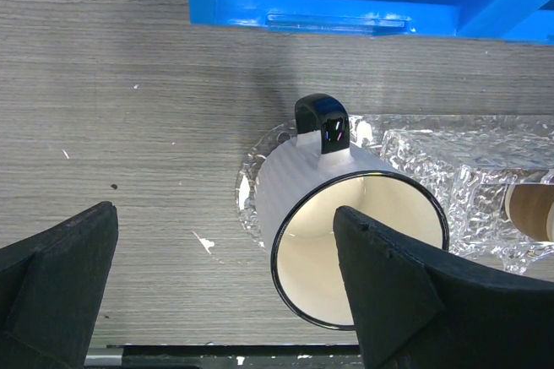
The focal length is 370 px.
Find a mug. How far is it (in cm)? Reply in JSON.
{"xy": [321, 175], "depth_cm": 17.2}
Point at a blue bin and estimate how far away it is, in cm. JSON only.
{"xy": [518, 2], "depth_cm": 16.5}
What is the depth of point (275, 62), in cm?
24.4
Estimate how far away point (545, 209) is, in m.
0.192
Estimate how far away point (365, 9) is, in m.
0.185
